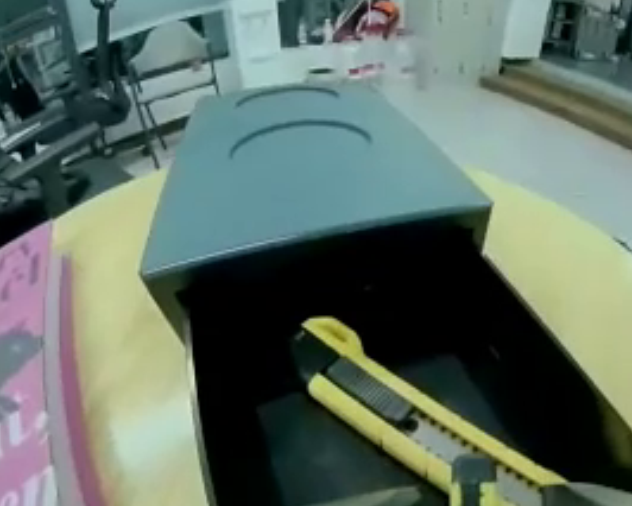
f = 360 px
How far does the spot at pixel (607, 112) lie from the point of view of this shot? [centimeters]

218.2 cm

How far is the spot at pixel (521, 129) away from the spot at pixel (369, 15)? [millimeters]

1702 mm

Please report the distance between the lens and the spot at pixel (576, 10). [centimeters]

306.8 cm

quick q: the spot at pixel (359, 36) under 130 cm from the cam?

Nope

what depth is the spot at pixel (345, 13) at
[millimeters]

3078 mm

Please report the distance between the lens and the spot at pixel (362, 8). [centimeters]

302.6 cm

